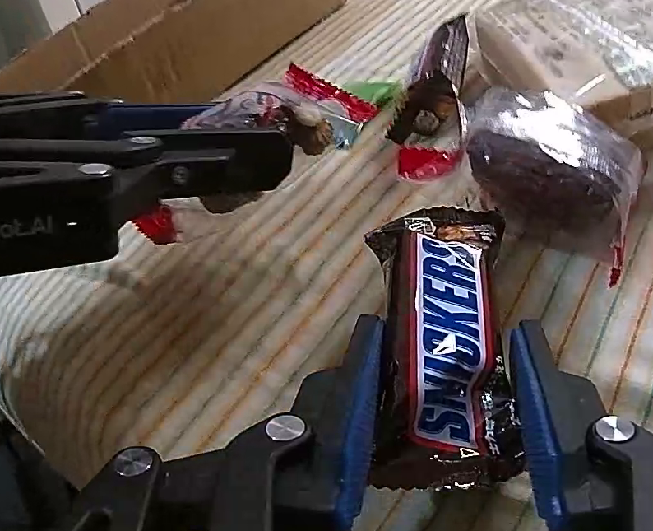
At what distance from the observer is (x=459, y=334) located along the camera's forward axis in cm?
10.7

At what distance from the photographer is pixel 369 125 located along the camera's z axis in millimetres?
221

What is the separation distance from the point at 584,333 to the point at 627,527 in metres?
0.084

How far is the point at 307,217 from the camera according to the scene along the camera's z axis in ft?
0.632

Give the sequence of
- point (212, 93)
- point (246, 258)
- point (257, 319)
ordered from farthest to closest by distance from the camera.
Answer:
point (212, 93), point (246, 258), point (257, 319)

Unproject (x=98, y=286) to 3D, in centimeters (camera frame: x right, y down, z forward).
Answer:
(-9.9, 1.1, 20.4)

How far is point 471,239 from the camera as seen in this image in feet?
0.414

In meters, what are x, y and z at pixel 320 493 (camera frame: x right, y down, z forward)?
(-0.002, 0.034, 0.072)

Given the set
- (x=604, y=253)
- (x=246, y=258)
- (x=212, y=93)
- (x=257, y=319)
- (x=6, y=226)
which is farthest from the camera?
(x=212, y=93)

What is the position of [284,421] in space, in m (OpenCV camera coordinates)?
(-0.008, 0.026, 0.083)

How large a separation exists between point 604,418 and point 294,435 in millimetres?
51

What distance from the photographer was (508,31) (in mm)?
192

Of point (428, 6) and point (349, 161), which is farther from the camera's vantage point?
point (428, 6)

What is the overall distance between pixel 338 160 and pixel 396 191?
0.036 metres

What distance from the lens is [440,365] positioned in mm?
103

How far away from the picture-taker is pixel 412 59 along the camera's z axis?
0.257 meters

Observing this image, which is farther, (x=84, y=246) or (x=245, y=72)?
(x=245, y=72)

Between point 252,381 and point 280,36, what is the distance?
23.1cm

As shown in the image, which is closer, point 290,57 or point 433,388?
point 433,388

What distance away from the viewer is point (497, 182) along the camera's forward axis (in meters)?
0.134

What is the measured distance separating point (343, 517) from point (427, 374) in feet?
0.133

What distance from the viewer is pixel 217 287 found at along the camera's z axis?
182 mm

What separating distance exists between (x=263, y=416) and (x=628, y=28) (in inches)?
7.71
